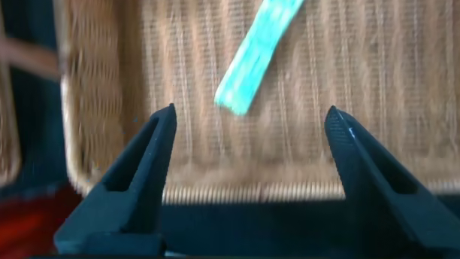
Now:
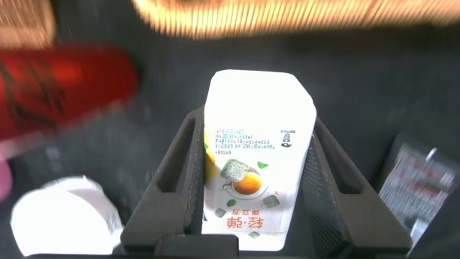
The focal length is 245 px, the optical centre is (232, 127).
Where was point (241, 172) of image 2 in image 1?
out of view
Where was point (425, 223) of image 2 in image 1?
out of view
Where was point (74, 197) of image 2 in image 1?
out of view
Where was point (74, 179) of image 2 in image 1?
out of view
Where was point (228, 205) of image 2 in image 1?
out of view
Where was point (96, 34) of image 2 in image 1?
[55, 174]
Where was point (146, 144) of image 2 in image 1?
out of view
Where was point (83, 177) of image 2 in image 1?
out of view
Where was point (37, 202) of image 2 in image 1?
out of view
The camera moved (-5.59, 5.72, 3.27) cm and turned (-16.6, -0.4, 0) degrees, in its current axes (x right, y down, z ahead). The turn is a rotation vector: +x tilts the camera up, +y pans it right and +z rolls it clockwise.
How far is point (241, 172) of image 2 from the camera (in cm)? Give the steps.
In image 1: out of view, so can't triangulate
Depth ≈ 10.0 cm
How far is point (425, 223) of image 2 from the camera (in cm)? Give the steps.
In image 1: out of view, so can't triangulate
Depth ≈ 21.2 cm
